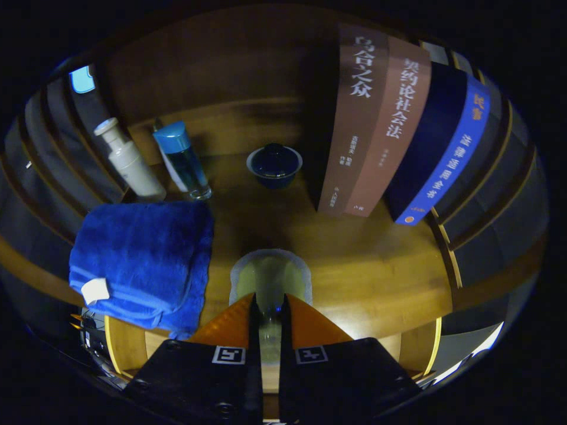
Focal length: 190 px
Query: Which has more distance from the camera: the books at (361, 118) or the wooden countertop at (361, 265)?
Result: The wooden countertop
Query: Which has more distance from the camera: the point at (160, 170) or the point at (361, 239)?
Result: The point at (160, 170)
Query: Which has more distance from the camera: the point at (278, 222) or the point at (312, 154)?
Result: The point at (312, 154)
